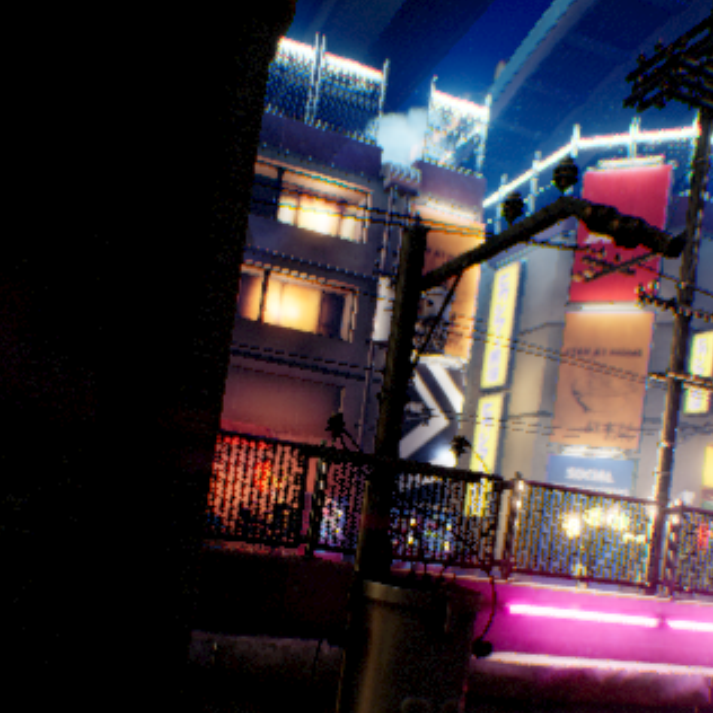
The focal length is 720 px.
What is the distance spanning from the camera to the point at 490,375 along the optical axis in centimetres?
2705

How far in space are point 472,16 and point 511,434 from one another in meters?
22.5

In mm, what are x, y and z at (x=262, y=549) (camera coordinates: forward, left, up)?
(19724, 2680, -5505)

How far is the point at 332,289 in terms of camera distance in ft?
75.6

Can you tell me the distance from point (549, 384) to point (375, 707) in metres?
21.1

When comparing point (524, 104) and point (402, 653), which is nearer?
point (402, 653)

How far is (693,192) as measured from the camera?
1135 cm

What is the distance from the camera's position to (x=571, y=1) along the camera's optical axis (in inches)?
1454

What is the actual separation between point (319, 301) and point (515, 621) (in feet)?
53.1

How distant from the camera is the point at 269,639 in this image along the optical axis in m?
6.56

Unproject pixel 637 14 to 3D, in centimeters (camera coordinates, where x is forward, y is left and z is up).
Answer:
(3562, -1199, 1426)

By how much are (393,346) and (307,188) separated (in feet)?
60.2

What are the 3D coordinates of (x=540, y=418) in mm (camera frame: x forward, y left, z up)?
(24310, -6015, -2207)

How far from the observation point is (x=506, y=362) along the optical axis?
86.3 feet

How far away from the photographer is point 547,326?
2510cm

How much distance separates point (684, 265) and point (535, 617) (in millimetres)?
5802

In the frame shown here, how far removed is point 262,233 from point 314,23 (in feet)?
71.5

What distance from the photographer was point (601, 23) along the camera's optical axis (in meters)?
36.5

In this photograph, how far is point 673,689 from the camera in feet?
26.5
